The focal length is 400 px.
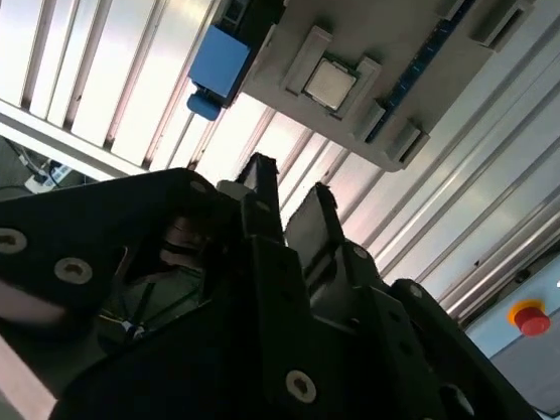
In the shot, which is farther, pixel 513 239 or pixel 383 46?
pixel 513 239

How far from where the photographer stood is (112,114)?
36.1 centimetres

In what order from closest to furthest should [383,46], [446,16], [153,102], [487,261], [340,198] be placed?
[446,16]
[383,46]
[153,102]
[340,198]
[487,261]

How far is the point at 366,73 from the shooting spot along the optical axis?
324 millimetres

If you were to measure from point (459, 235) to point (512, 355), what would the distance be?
16.4 cm

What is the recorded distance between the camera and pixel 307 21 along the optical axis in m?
0.313

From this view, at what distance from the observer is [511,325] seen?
1.423 feet

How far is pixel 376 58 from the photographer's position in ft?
1.074

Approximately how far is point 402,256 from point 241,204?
36.0cm

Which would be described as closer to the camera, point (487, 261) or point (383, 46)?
point (383, 46)

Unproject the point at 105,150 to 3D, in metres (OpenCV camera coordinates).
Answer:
(-0.169, -0.058, 0.379)

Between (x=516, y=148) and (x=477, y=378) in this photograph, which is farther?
(x=516, y=148)

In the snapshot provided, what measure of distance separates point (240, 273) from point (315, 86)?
0.272 metres

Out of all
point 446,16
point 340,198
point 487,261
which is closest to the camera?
point 446,16

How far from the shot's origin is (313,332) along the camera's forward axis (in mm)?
77

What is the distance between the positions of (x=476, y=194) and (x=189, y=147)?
0.930 feet

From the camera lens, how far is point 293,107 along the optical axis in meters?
0.347

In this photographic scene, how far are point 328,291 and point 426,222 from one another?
32.9cm

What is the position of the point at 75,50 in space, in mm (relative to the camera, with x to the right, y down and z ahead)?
(-176, -137, 334)

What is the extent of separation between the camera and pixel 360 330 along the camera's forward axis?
0.094m

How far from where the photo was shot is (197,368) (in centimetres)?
6.7

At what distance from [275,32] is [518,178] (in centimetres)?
26.7

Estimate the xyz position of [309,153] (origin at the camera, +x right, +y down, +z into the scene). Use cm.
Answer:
(2.8, -5.3, 38.0)
